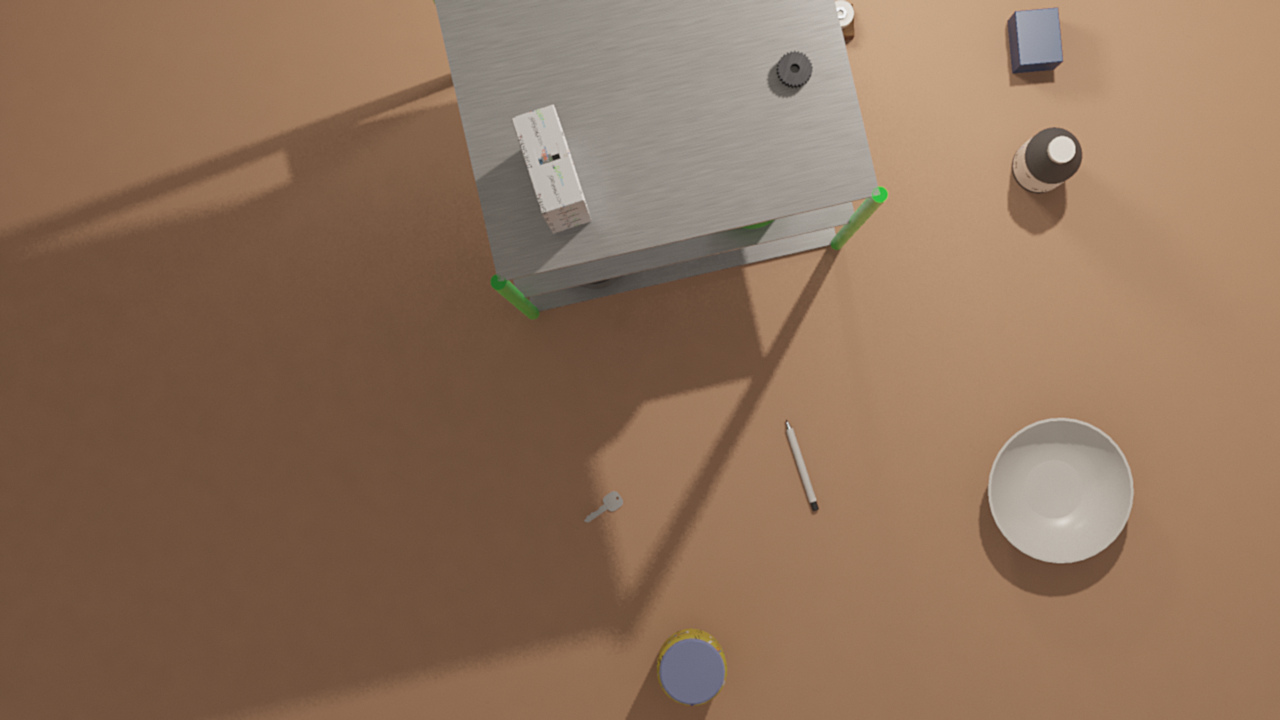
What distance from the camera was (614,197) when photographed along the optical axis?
2.389 metres

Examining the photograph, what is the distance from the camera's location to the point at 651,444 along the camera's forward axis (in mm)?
2993

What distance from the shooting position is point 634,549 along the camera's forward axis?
9.808ft

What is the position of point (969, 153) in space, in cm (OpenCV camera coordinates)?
(40.9, -25.6, 300.0)

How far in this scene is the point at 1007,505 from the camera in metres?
2.967

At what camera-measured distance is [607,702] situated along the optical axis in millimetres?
2984

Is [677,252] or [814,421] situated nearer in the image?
[677,252]

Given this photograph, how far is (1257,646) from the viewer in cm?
297.7

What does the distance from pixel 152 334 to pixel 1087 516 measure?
46.37 inches

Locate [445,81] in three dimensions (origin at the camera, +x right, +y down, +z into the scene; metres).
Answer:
(-0.242, -0.347, 3.010)

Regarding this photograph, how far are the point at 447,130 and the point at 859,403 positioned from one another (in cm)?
61.4

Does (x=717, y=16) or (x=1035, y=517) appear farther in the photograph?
(x=1035, y=517)

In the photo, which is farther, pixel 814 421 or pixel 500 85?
pixel 814 421

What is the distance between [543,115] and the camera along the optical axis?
2.177 metres

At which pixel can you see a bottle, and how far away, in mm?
(1047, 160), 2840 mm

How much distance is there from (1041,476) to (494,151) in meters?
0.938

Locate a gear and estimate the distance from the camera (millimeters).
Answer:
[797,62], 2375 millimeters

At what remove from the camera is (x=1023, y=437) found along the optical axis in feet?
9.676

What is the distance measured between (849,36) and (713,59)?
2.040 ft
